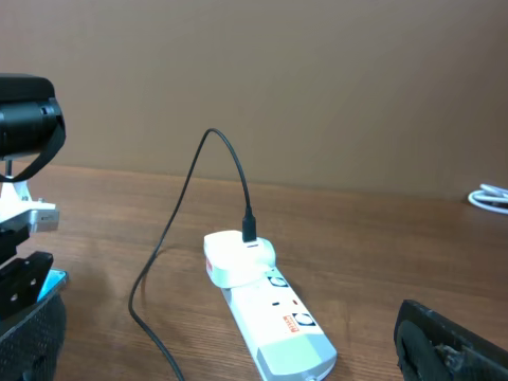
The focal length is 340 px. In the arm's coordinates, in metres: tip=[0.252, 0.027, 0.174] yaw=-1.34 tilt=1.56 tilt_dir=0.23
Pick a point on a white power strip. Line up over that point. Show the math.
White power strip: at (293, 352)
Where the gripper would land: below the image
Gap right in the image ≈ 0.056 m
Gap up in the image ≈ 0.124 m
Image right, in the arm's axes = (cos(yaw), sin(yaw)) = (cos(-1.34), sin(-1.34)) = (0.229, -0.973)
Image up, in the arm's axes = (-sin(yaw), cos(yaw)) = (0.973, 0.229)
Move = gap right · image right + gap up · image up = 0.056 · (0.229, -0.973) + 0.124 · (0.973, 0.229) = (0.133, -0.026) m
New position = tip + move = (0.252, 0.027) + (0.133, -0.026) = (0.385, 0.001) m
Distance to move = √(0.133² + (-0.026)²) = 0.136 m
Lined up to begin with (within 0.02 m)? 0.136 ≥ 0.02, so no
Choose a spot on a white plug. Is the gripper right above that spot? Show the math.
White plug: at (239, 260)
Where the gripper would land: below the image
Gap right in the image ≈ 0.012 m
Gap up in the image ≈ 0.206 m
Image right, in the arm's axes = (cos(yaw), sin(yaw)) = (cos(-1.34), sin(-1.34)) = (0.229, -0.973)
Image up, in the arm's axes = (-sin(yaw), cos(yaw)) = (0.973, 0.229)
Move = gap right · image right + gap up · image up = 0.012 · (0.229, -0.973) + 0.206 · (0.973, 0.229) = (0.203, 0.035) m
New position = tip + move = (0.252, 0.027) + (0.203, 0.035) = (0.455, 0.062) m
Distance to move = √(0.203² + 0.035²) = 0.206 m
Lined up (within 0.02 m)? 0.206 ≥ 0.02, so no
